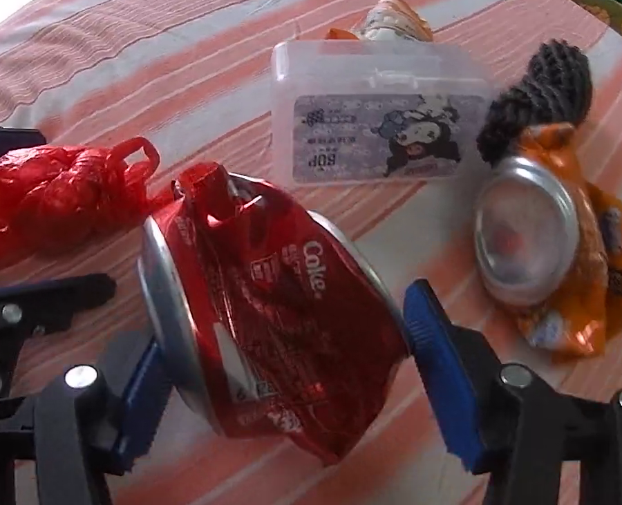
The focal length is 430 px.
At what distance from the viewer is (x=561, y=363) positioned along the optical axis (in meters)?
0.158

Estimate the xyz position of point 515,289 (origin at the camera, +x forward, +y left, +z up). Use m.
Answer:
(0.151, -0.079, -0.016)

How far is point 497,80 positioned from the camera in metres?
0.240

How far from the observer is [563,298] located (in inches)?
5.51

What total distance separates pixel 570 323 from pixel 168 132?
0.205 metres

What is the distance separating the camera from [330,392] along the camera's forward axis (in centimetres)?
10.0

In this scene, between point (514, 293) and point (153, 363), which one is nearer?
point (153, 363)

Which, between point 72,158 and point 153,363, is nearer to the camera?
point 153,363

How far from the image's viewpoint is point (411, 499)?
0.134 meters

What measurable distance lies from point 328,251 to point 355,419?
4.4 cm

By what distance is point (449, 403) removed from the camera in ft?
0.278

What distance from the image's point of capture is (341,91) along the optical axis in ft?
0.482

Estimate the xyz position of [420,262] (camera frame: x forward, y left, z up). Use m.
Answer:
(0.178, -0.047, -0.005)

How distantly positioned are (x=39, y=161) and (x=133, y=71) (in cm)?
10.4

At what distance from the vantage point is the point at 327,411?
0.100m

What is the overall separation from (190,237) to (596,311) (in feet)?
0.458

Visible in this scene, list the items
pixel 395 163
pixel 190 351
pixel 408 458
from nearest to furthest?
pixel 190 351, pixel 408 458, pixel 395 163

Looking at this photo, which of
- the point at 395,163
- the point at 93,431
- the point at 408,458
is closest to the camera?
the point at 93,431

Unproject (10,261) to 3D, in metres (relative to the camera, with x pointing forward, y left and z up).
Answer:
(0.164, 0.140, -0.009)

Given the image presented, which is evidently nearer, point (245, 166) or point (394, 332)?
point (394, 332)

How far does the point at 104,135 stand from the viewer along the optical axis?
7.95 inches

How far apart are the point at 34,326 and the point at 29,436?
76 millimetres

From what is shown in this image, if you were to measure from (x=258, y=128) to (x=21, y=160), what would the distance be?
119 millimetres
